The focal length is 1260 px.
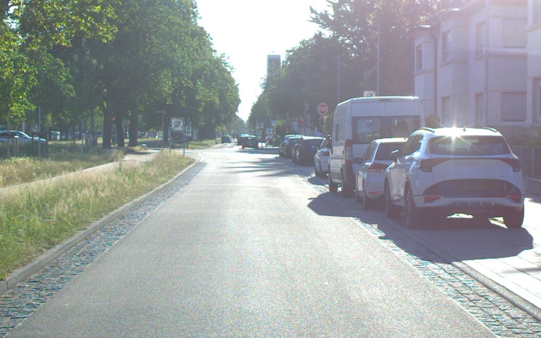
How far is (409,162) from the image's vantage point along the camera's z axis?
878 inches

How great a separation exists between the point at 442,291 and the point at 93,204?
34.0 feet

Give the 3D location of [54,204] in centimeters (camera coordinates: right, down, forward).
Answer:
(-371, 60, 2171)

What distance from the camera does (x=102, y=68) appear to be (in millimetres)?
73790

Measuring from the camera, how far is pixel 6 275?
1271 cm

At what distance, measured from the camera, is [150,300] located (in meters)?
11.5

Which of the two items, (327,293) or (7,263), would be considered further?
(7,263)

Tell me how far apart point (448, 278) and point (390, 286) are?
124cm

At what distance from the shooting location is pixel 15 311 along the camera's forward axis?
1104 cm

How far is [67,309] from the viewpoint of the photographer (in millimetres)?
11141

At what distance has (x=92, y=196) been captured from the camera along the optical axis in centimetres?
2324

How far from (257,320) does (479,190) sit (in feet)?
33.6

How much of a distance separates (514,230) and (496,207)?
565mm

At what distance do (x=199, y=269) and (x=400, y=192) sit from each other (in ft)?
30.5

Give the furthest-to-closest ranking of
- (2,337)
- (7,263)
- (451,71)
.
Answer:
1. (451,71)
2. (7,263)
3. (2,337)

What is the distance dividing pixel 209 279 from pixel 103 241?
210 inches

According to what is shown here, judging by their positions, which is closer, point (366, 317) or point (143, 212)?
point (366, 317)

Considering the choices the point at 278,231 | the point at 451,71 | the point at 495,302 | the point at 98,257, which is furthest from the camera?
the point at 451,71

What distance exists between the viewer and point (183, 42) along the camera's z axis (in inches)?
2890

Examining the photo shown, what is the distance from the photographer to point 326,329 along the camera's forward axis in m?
10.2

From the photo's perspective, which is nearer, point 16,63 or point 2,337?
point 2,337

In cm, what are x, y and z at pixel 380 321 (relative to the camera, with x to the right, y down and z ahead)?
(92, 127, 1063)

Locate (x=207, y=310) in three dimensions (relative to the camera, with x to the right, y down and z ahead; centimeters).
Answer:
(-55, 122, 1102)
